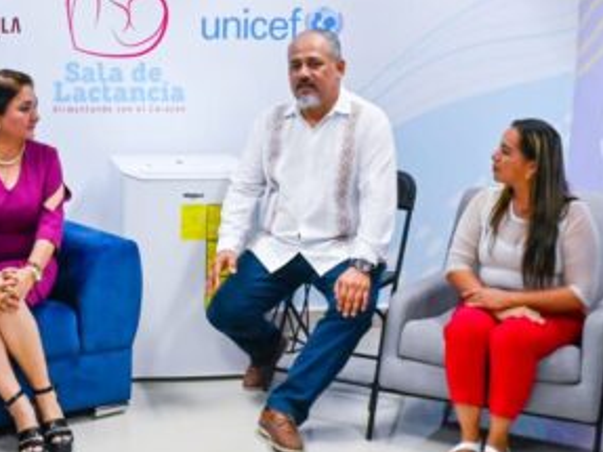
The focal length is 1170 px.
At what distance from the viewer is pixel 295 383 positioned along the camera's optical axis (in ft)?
14.0

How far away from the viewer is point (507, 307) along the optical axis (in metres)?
4.04

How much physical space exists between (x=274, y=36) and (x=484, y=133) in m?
1.21

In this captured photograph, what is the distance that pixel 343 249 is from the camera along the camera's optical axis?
4.48 metres

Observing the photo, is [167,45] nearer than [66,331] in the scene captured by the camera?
No

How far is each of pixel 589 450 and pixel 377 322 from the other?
1.71 meters

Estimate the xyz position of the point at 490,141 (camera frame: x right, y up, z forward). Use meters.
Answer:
(0.94, 0.43, 6.14)

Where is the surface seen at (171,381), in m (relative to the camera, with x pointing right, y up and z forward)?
(-0.55, -0.65, 4.89)

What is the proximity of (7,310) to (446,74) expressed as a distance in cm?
290

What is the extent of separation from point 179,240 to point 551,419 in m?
1.60

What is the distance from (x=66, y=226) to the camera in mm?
4571

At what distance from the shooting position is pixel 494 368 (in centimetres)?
399

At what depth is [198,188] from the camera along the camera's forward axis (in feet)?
15.8

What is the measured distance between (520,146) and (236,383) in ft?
5.26

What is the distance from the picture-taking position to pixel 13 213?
4078 mm

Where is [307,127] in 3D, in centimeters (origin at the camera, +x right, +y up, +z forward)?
(2, 38, 452)

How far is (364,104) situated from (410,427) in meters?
1.23

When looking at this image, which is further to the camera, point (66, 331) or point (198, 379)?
point (198, 379)

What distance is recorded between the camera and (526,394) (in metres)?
3.98

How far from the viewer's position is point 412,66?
5.94 meters

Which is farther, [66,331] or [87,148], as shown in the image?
[87,148]
